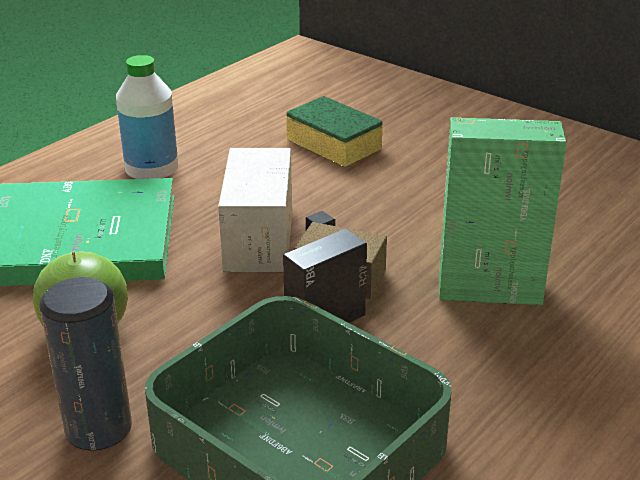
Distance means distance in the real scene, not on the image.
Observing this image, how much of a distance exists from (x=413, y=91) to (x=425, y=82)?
35mm

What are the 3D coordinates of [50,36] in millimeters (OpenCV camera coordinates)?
(-880, -664, 3232)

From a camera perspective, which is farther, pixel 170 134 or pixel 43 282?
pixel 170 134

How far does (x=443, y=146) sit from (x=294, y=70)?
11.63 inches

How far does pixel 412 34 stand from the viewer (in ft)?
4.543

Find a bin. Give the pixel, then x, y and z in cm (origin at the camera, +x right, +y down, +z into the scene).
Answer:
(297, 402), at (-1.9, 13.4, 81.5)

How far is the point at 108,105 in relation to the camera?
279.2 cm

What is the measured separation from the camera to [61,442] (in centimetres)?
78.1

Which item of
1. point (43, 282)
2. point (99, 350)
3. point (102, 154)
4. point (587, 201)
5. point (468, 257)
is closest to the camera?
point (99, 350)

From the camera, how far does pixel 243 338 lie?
0.831 meters

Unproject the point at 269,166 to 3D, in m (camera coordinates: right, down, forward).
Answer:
(-0.051, -0.074, 1.000)

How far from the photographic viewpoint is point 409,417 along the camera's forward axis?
0.799 metres

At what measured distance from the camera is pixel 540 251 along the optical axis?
2.942ft

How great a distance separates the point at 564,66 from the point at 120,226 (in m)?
0.603

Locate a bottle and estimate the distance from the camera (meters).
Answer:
[146, 122], 1.093 meters

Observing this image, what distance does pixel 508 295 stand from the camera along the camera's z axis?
926 millimetres

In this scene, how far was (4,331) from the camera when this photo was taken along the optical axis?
0.900m

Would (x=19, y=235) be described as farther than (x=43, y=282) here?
Yes

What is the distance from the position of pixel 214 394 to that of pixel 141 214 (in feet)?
0.891
